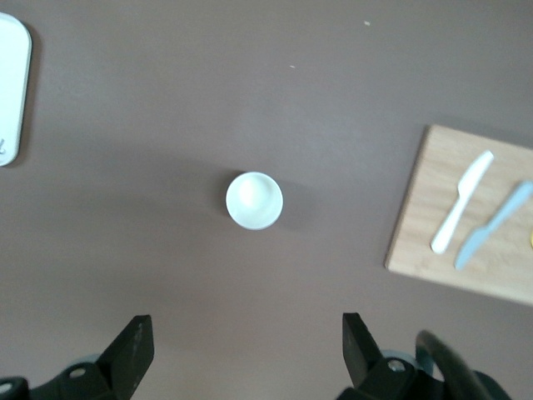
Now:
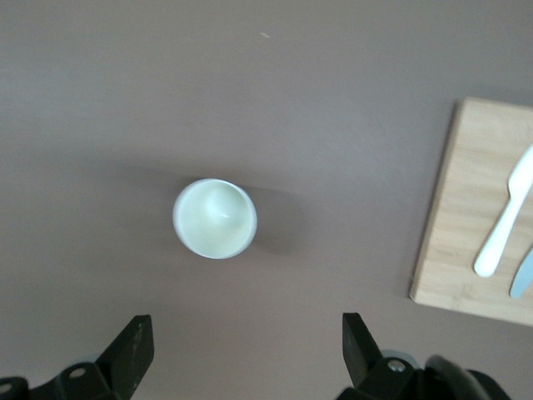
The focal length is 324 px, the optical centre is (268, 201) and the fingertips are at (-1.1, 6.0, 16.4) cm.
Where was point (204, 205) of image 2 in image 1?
[246, 191]
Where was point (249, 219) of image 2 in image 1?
[278, 202]
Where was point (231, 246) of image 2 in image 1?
[263, 221]
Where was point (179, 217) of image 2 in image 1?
[229, 198]
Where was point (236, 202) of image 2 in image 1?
[268, 190]
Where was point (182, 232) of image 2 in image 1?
[230, 209]
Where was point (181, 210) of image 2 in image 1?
[231, 194]
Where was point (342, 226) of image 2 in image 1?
[340, 211]
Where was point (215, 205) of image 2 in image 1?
[250, 191]
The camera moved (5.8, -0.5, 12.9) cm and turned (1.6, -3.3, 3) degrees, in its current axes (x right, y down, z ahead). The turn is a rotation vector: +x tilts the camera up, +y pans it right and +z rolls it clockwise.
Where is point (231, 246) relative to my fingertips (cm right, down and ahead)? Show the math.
In image 1: (263, 221)
Lens distortion: small
Without the rotation = (263, 221) rotated by (-1.6, 3.3, -3) degrees = (283, 230)
Disparity in x = 283 - 231 = 52 px
Pixels from centre = 283 - 268 = 15 px
Depth = (focal length * move right - pixels from centre * move ahead) / disparity = (324 * 5.8 - 15 * 12.9) / 52 = (1879.2 - 193.5) / 52 = 1685.7 / 52 = 32.4 cm
Right of the camera = (x - centre x) * depth / focal length = (231 - 268) * 32.4 / 324 = -3.7 cm
Down from the camera = (y - centre y) * depth / focal length = (246 - 201) * 32.4 / 324 = 4.5 cm
From the fingertips = (right, down, depth) - fingertips = (-3.7, 4.5, 32.4) - (-1.1, 6.0, 16.4) = (-2.6, -1.5, 16.0) cm
Between the fingers? no
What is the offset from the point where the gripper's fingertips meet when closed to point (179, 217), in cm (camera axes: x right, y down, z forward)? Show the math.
In image 1: (229, 198)
Lens distortion: small
Without the rotation = (229, 198) rotated by (-1.6, 3.3, -3) degrees = (248, 209)
Disparity in x = 248 - 179 = 69 px
Pixels from centre = 248 - 268 = -20 px
Depth = (focal length * move right - pixels from centre * move ahead) / disparity = (324 * 5.8 - (-20) * 12.9) / 69 = (1879.2 - (-258)) / 69 = 2137.2 / 69 = 31.0 cm
Right of the camera = (x - centre x) * depth / focal length = (179 - 268) * 31.0 / 324 = -8.5 cm
Down from the camera = (y - centre y) * depth / focal length = (217 - 201) * 31.0 / 324 = 1.5 cm
From the fingertips = (right, down, depth) - fingertips = (-8.5, 1.5, 31.0) - (-1.1, 6.0, 16.4) = (-7.4, -4.5, 14.6) cm
Between the fingers? no
